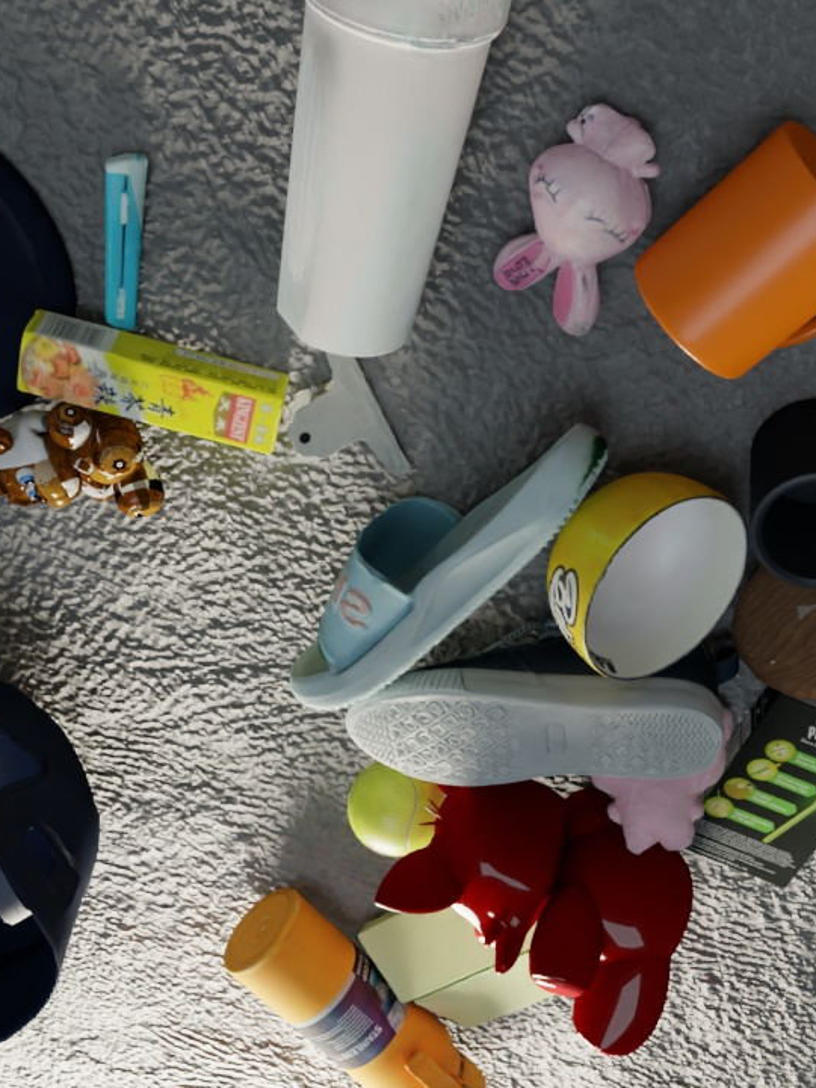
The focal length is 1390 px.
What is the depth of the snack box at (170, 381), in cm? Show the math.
Edges: (19, 349), (281, 416)
True size parallel to the image plane ≈ 15.3 cm
Size in pixels = sqrt((281 - 19)^2 + (416 - 349)^2) = 270 px
Depth = focal length * true size / size in pixels = 1390 * 15.3 / 270 = 78.8 cm
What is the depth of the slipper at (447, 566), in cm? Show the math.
Edges: (304, 705), (606, 447)
True size parallel to the image plane ≈ 22.5 cm
Size in pixels = sqrt((606 - 304)^2 + (705 - 447)^2) = 397 px
Depth = focal length * true size / size in pixels = 1390 * 22.5 / 397 = 78.8 cm
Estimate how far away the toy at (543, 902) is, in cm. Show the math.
Edges: (396, 859), (655, 1028)
True size parallel to the image plane ≈ 19.6 cm
Size in pixels = sqrt((655 - 396)^2 + (1028 - 859)^2) = 309 px
Depth = focal length * true size / size in pixels = 1390 * 19.6 / 309 = 88.2 cm
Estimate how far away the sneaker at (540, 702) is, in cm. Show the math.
Edges: (344, 722), (723, 702)
True size parallel to the image plane ≈ 22.9 cm
Size in pixels = sqrt((723 - 344)^2 + (722 - 702)^2) = 380 px
Depth = focal length * true size / size in pixels = 1390 * 22.9 / 380 = 83.8 cm
